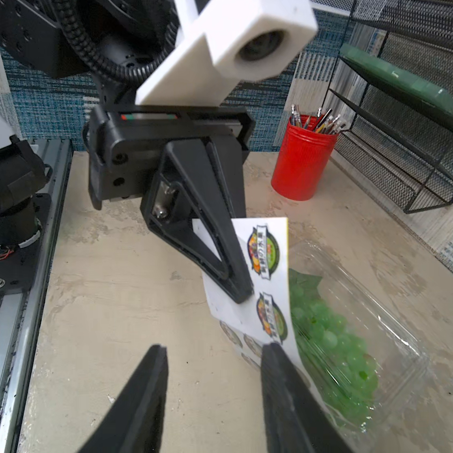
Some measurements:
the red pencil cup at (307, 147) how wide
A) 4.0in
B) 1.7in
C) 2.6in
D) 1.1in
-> A)
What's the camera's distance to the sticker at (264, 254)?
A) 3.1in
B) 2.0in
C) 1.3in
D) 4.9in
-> D)
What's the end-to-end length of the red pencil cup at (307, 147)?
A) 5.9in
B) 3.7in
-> A)
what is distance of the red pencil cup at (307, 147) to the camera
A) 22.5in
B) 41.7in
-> A)
